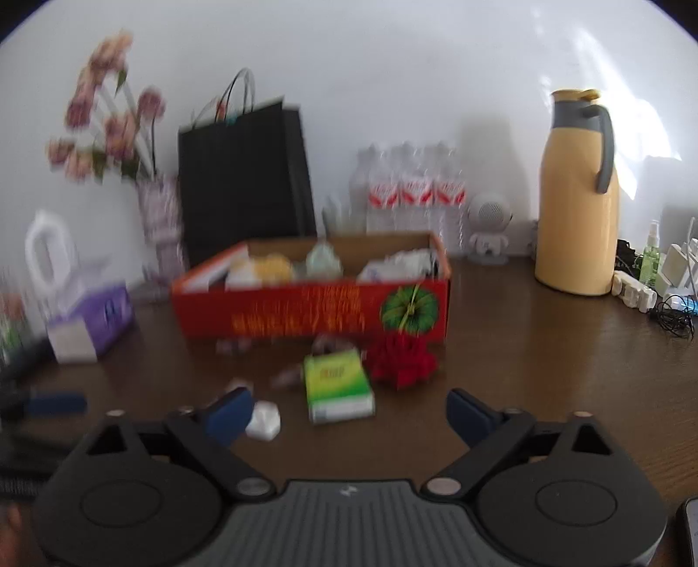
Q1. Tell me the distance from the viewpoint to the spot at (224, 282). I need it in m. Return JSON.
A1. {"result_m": 0.48}

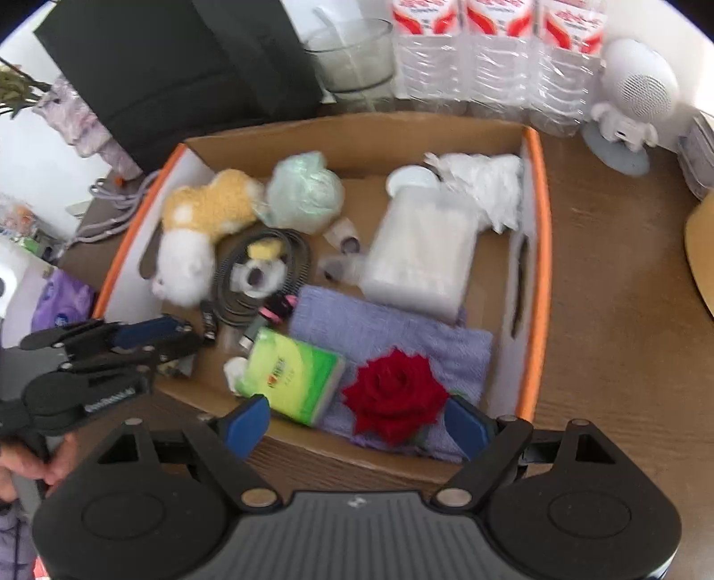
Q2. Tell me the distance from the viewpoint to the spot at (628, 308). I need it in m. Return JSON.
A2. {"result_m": 0.20}

